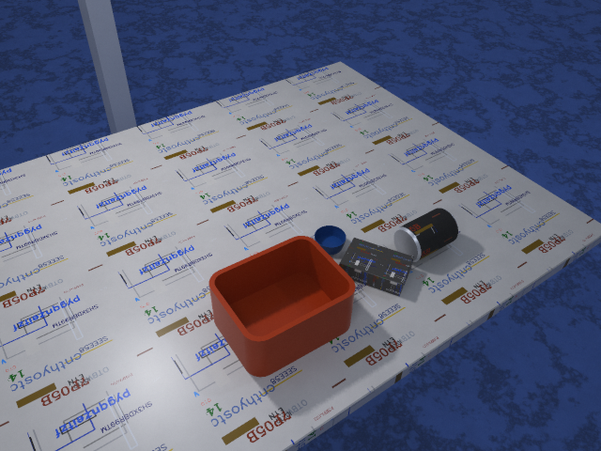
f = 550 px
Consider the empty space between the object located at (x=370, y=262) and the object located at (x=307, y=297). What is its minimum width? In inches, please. 1.7
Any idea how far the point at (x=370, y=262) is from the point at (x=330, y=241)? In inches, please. 4.6
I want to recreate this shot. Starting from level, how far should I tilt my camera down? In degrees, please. 43
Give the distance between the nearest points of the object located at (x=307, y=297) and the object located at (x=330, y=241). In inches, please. 2.3
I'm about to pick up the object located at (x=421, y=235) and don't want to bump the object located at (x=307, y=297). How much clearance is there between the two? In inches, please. 6.9
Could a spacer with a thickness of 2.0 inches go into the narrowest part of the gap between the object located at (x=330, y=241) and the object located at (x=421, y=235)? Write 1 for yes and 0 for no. 1
